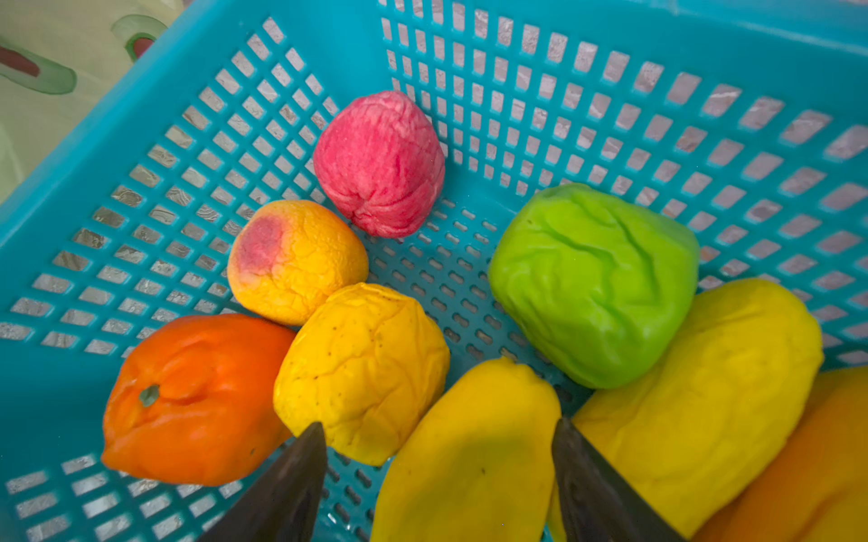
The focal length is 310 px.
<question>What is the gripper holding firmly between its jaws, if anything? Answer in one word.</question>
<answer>Nothing</answer>
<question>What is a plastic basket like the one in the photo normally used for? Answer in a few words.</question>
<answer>Holding and carrying things</answer>
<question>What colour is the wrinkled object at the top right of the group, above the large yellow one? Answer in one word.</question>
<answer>Green</answer>
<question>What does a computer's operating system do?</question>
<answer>It manages the computer's hardware and lets other programs run.</answer>
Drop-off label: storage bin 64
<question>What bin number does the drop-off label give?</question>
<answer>The label says bin 64.</answer>
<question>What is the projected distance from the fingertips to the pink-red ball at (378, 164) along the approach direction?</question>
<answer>around 3.1 inches</answer>
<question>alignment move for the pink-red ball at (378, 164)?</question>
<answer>0.9 inches left; 2.5 inches up</answer>
